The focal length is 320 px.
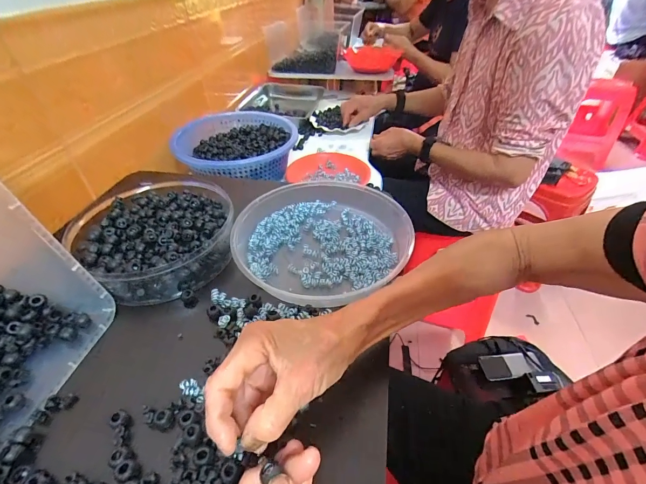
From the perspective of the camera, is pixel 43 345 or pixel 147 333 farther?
pixel 147 333

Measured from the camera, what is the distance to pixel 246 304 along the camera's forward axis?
36.0 cm

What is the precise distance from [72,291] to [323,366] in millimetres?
315

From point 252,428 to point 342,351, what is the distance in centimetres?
7.7

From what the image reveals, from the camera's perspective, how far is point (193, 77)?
817mm

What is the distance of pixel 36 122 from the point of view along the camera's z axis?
0.44 m

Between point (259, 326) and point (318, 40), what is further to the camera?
point (318, 40)

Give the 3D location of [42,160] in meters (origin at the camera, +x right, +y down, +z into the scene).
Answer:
(-0.406, -0.117, 0.459)

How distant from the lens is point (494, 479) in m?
0.30

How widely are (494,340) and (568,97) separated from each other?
539 millimetres

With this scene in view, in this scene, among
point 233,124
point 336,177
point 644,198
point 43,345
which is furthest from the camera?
point 644,198

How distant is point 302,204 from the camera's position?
0.51 meters

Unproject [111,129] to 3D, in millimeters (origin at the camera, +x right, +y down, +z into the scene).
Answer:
(-384, -205, 576)

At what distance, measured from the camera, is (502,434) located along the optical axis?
356mm

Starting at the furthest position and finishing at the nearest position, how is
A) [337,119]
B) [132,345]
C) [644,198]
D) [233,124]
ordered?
[644,198] → [337,119] → [233,124] → [132,345]

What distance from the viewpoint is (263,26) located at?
1.42 m

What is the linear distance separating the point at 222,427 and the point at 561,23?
2.288 ft

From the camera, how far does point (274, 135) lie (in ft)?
2.40

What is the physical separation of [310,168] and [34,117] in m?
0.52

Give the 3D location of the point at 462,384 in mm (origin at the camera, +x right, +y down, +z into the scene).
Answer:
(303, 308, 688)

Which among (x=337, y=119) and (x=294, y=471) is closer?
(x=294, y=471)

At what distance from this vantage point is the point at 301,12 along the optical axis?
1.40 m

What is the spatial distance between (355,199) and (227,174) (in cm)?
30.8
